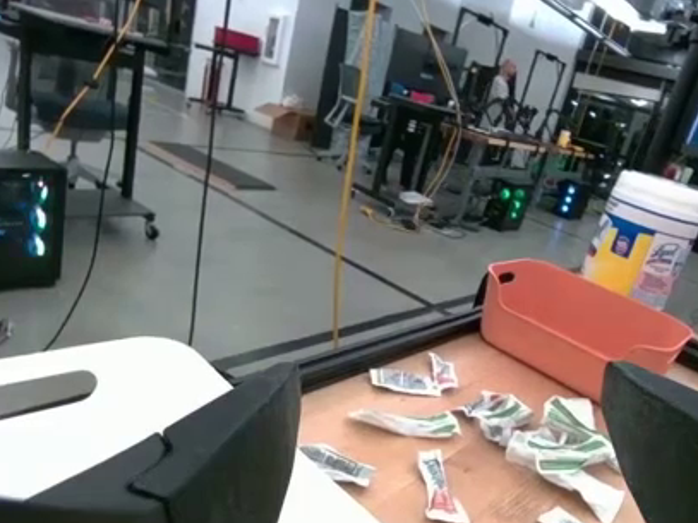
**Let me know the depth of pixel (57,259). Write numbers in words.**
Two hundred eleven centimetres

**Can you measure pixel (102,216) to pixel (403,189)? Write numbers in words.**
Two hundred fifty-seven centimetres

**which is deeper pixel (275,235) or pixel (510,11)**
Pixel (510,11)

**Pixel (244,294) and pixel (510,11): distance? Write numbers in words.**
Three hundred seventy-seven centimetres

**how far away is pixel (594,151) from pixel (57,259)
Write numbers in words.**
Four hundred twelve centimetres

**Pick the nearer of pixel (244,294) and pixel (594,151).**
Pixel (244,294)

